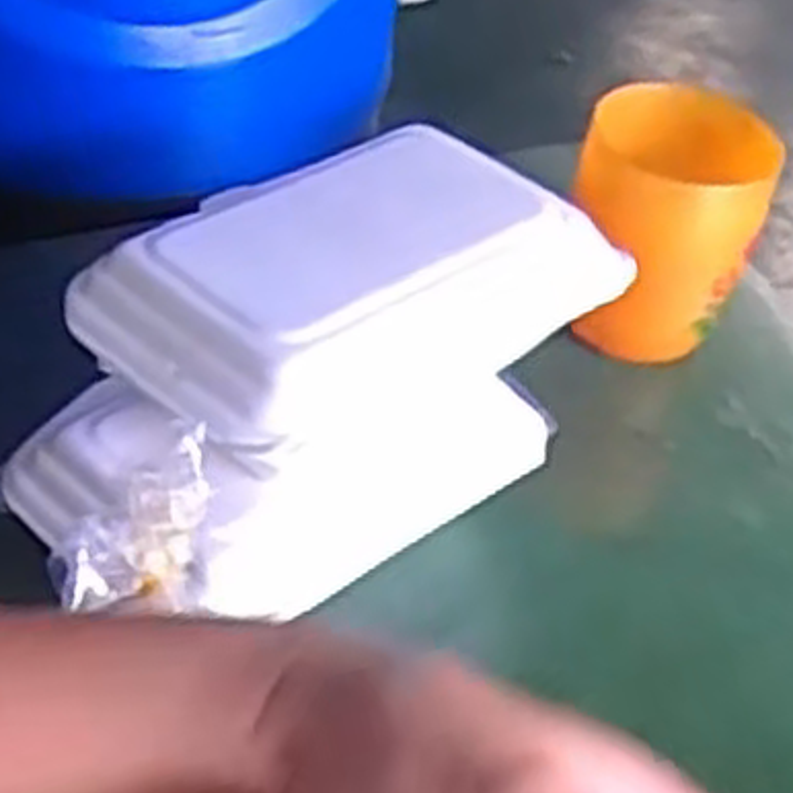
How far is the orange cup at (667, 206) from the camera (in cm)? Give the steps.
Endpoints: (665, 81), (665, 364)
Physical span ≈ 12.4 cm
Apparent span = 364 − 81 = 283 px
Focal length ≈ 1530 px
Distance from the camera = focal length × physical span ÷ apparent span = 1530 × 12.4 ÷ 283 = 67.0 cm
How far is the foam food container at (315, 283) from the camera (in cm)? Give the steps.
Endpoints: (111, 374), (568, 203)
Physical span ≈ 16.9 cm
Apparent span = √((568 − 111)² + (374 − 203)²) = 488 px
Distance from the camera = focal length × physical span ÷ apparent span = 1530 × 16.9 ÷ 488 = 53.0 cm
